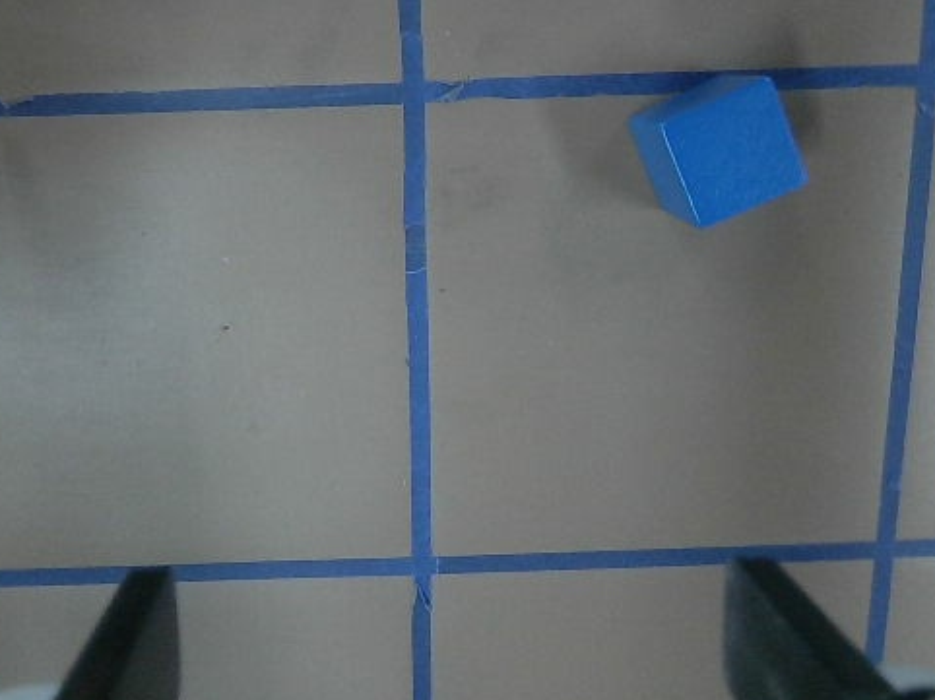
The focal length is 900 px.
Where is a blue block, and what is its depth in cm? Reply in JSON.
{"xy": [716, 146], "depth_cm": 36.9}
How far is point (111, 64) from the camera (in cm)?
41.3
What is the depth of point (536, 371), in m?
0.442
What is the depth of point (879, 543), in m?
0.461
